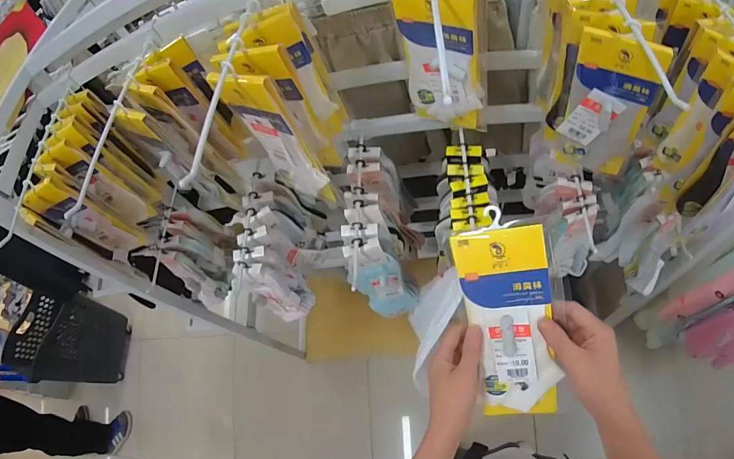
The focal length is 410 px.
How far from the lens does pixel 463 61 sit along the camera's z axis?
458 millimetres

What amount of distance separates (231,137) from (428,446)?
518mm

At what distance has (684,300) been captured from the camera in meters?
0.775

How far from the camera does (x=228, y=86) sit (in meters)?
0.404

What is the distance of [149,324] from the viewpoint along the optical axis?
194.7 centimetres

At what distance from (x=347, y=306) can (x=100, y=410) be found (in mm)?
1677

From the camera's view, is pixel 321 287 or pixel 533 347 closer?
pixel 533 347

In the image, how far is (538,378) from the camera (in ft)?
1.338

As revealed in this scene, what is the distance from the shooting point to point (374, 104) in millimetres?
883

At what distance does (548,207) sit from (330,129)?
37.7 centimetres

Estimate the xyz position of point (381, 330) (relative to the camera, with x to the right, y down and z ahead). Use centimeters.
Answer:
(5.1, 38.1, 153.8)

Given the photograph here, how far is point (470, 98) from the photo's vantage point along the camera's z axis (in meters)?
0.510

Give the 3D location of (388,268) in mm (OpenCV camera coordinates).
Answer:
(35, 64, 666)

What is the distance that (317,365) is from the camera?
63.05 inches

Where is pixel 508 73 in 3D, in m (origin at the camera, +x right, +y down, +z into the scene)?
(0.249, -0.293, 0.690)

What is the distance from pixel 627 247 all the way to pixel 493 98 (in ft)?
1.239

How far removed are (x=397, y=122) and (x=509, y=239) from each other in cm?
34.0

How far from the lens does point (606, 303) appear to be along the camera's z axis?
61.03 inches

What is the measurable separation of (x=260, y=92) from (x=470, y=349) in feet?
1.129
